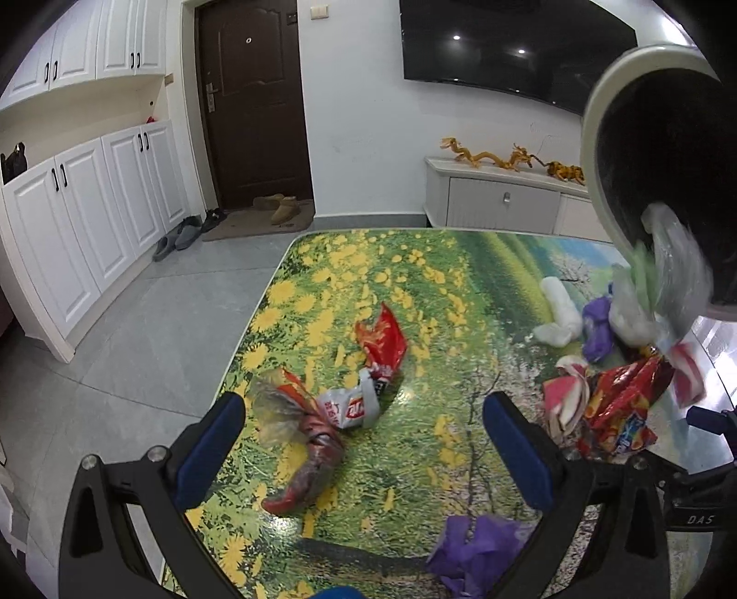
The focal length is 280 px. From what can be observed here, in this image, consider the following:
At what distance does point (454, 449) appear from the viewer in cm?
15.3

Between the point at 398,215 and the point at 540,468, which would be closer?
the point at 540,468

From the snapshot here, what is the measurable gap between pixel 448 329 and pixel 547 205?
1.256 meters

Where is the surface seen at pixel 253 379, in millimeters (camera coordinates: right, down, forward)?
(-87, 54, 204)

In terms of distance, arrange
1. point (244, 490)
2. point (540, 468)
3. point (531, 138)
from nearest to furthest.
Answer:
1. point (540, 468)
2. point (244, 490)
3. point (531, 138)

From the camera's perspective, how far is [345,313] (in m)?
0.259

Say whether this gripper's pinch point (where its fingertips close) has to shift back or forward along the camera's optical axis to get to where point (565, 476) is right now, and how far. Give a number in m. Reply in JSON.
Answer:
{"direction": "back", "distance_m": 0.077}

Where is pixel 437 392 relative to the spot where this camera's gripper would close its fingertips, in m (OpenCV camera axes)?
(0.051, 0.022, 0.057)

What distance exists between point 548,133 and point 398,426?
166.3 centimetres

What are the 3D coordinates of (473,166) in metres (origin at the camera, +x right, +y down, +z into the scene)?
(0.486, -0.648, 1.086)

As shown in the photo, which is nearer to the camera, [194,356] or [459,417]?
[459,417]

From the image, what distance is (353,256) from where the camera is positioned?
1.110 ft

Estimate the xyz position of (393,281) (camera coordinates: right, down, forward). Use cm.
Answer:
(3.0, -3.0, 29.5)

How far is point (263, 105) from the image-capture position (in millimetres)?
1518

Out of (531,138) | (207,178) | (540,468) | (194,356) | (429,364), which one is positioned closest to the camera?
(540,468)

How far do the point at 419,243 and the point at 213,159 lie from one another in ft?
7.152

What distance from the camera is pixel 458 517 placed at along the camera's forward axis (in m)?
0.118

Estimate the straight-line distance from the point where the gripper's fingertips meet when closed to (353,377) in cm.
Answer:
7.4

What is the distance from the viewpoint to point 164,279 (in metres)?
1.287

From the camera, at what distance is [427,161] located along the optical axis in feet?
3.901

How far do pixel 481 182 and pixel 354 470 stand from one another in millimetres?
1195

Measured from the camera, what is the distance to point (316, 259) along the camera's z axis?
0.342 m

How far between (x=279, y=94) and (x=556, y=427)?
2174mm

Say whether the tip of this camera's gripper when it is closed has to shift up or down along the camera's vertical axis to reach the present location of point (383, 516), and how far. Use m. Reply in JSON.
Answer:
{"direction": "down", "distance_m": 0.077}

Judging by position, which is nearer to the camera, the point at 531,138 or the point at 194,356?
the point at 194,356

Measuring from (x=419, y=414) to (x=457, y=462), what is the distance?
42 mm

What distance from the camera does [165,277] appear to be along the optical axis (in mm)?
1302
